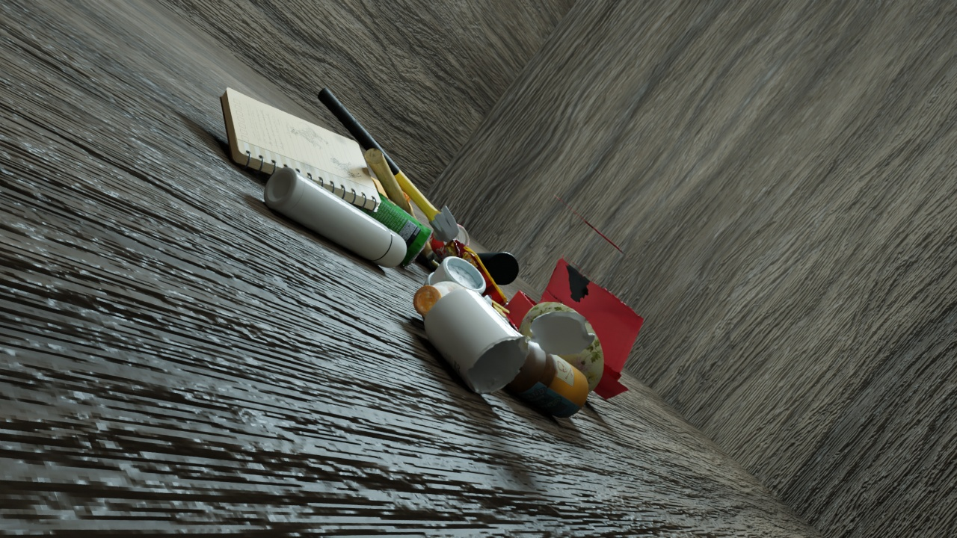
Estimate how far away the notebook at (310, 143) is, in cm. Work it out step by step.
Edge pixels: (224, 121), (375, 185)
Physical size across the view: about 23.3 cm
Size in pixels = sqrt((375 - 224)^2 + (185 - 121)^2) = 164 px
Focal length: about 690 px
Distance from the camera = focal length * physical size / size in pixels = 690 * 23.3 / 164 = 98.0 cm
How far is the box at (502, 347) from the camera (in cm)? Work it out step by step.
Edge pixels: (415, 298), (592, 340)
Physical size across the view: about 19.3 cm
Size in pixels = sqrt((592 - 415)^2 + (340 - 298)^2) = 182 px
Distance from the camera = focal length * physical size / size in pixels = 690 * 19.3 / 182 = 73.2 cm
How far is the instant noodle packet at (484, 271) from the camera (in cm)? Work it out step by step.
Edge pixels: (451, 242), (507, 302)
Physical size across the view: about 14.6 cm
Size in pixels = sqrt((507 - 451)^2 + (302 - 242)^2) = 82 px
Distance from the camera = focal length * physical size / size in pixels = 690 * 14.6 / 82 = 122.9 cm
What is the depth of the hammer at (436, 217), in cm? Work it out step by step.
Edge pixels: (328, 89), (454, 238)
Physical size across the view: about 32.4 cm
Size in pixels = sqrt((454 - 328)^2 + (238 - 89)^2) = 195 px
Distance from the camera = focal length * physical size / size in pixels = 690 * 32.4 / 195 = 114.6 cm
